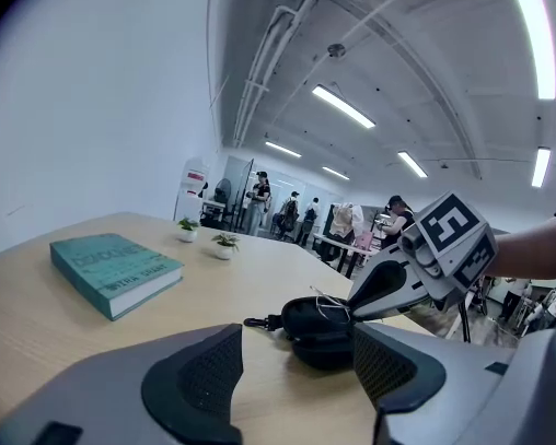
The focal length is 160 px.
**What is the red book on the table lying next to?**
The book on the table is teal, not red, and it lies near two small potted plants.

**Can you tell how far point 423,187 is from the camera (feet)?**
about 13.4 ft

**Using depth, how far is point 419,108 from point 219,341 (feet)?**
about 13.8 ft

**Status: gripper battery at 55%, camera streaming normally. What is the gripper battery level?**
The gripper battery is at 55%.

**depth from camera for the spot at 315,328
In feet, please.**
about 0.8 ft

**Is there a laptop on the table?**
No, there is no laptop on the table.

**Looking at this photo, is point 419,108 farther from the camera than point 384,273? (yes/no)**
yes

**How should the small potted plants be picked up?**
Gently by the pot, keeping it upright.

